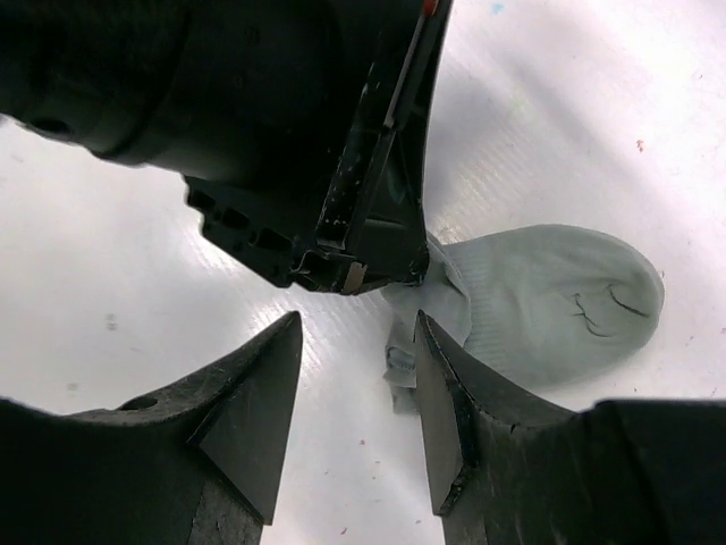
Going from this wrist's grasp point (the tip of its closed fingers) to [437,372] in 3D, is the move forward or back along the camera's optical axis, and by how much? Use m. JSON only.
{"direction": "back", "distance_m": 0.051}

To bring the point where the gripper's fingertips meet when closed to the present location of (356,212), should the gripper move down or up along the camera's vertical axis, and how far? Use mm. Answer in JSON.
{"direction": "up", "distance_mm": 33}

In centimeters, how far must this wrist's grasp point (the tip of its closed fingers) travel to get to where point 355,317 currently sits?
7.9

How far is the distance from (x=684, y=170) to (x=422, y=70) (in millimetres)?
171

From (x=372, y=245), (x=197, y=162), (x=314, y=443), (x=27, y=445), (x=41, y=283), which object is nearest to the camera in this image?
(x=27, y=445)

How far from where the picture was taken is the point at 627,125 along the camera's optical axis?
22.2cm

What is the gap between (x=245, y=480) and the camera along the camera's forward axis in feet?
0.289

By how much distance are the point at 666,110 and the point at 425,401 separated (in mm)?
203

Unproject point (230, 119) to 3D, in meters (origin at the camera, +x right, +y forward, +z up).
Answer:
(-0.031, 0.096, 0.032)

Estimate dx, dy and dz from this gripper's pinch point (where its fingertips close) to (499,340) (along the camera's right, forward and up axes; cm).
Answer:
(6.7, 6.6, -1.5)

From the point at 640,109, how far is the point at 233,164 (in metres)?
0.211

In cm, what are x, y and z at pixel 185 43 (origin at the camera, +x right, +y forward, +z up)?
(-3.4, 8.2, 4.2)

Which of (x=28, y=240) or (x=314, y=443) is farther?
(x=28, y=240)

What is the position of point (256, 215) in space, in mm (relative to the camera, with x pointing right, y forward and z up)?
(-32, 124, 15)

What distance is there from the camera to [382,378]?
0.729 feet

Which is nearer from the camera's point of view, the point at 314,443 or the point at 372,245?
the point at 372,245

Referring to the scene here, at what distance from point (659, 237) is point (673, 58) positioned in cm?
9.3

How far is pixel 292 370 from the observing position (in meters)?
0.133

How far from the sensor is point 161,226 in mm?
248

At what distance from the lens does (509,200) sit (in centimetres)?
22.5

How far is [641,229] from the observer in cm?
21.5

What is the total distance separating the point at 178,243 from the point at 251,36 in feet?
0.585

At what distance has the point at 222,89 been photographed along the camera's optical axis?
91 mm

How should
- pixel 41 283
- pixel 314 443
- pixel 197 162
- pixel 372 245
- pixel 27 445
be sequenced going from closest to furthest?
pixel 27 445, pixel 197 162, pixel 372 245, pixel 314 443, pixel 41 283

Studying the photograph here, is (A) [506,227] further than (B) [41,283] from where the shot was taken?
No

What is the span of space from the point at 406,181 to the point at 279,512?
6.84 inches

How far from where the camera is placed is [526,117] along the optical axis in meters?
0.229
